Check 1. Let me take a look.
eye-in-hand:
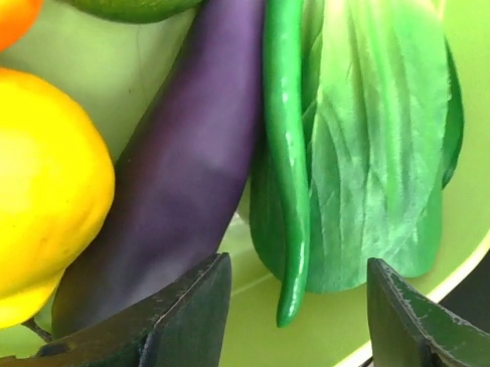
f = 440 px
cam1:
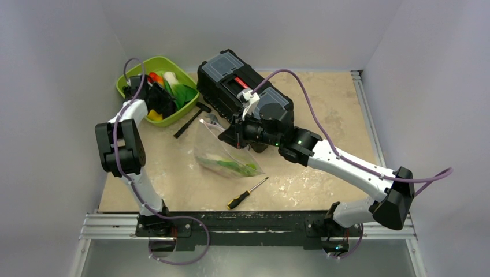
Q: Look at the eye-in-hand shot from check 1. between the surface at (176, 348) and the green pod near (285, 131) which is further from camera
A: green pod near (285, 131)
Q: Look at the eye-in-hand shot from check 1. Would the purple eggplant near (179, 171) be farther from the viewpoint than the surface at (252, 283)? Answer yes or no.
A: No.
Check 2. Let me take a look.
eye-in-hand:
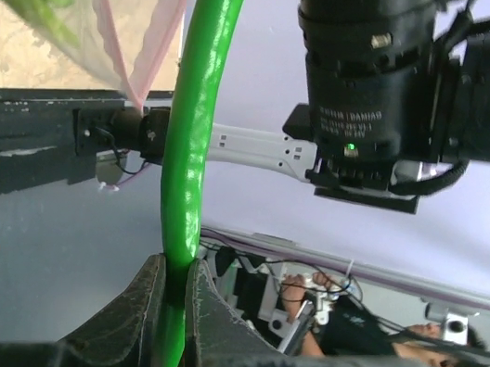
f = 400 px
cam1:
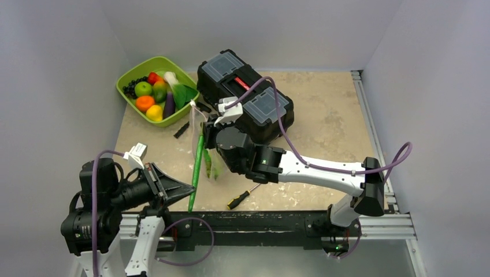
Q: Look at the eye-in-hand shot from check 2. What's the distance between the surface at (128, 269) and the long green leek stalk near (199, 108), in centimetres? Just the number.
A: 74.9
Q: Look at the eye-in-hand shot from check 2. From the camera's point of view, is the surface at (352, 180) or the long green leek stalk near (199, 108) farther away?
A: surface at (352, 180)
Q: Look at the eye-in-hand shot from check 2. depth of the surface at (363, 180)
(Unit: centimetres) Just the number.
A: 23.0
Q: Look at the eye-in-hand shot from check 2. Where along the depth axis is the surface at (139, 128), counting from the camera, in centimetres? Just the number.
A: 61.8
